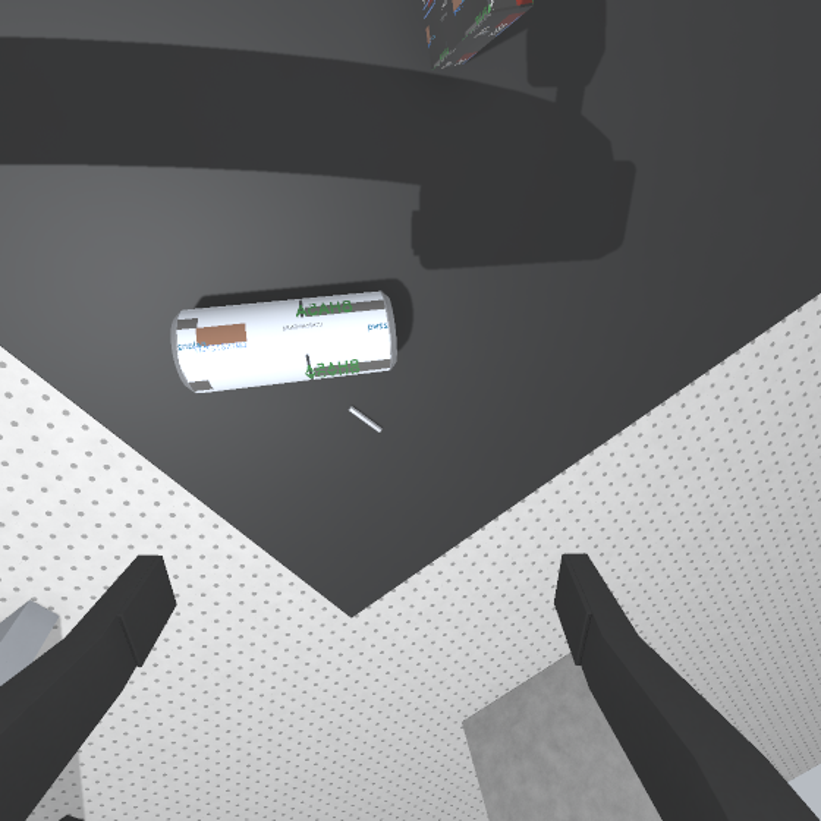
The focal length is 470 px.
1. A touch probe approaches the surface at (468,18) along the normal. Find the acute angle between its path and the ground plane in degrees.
0
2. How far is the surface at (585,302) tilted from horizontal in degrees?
0
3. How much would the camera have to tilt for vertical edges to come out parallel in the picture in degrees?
63
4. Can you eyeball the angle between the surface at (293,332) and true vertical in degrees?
62
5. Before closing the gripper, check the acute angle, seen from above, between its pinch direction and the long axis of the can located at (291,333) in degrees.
3
